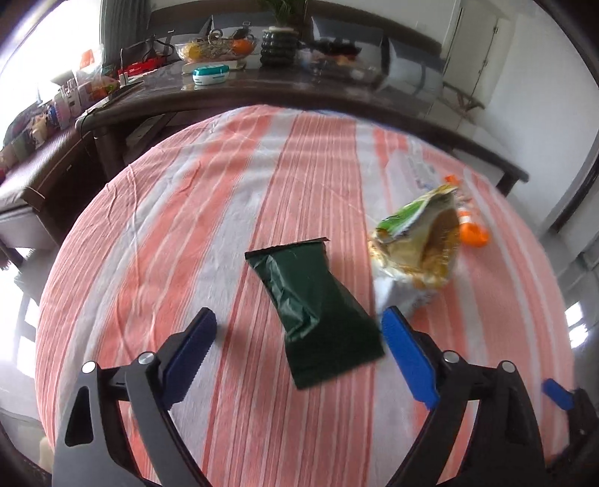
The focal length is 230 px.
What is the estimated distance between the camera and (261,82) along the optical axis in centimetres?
34.4

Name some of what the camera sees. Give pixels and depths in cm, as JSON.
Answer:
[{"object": "crumpled yellow-green chip bag", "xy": [416, 255], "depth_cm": 10.0}, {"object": "orange wrapper", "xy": [473, 234], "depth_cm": 16.1}, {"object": "dark green wrapper", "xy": [318, 307], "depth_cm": 11.5}, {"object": "striped tablecloth", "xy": [225, 210], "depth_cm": 16.7}]

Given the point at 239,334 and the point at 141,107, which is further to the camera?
the point at 141,107

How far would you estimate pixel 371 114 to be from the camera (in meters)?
0.350

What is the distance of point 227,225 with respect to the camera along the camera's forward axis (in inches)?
6.23

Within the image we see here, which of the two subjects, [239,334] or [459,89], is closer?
[239,334]

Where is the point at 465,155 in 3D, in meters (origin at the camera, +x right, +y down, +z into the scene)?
(0.407, -0.235, 0.412)

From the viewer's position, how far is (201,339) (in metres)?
0.094

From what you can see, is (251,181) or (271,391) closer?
(271,391)

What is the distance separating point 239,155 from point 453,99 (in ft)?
7.359

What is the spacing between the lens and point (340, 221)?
177mm

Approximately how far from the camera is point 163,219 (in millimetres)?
153

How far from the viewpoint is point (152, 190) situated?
0.170 meters

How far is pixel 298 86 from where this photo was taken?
13.66 inches

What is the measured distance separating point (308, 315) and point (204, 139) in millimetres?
225

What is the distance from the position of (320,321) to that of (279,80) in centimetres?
46.9

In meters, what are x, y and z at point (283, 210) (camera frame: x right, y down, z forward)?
(-0.011, -0.032, 0.176)

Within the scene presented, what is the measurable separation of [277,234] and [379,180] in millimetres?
134
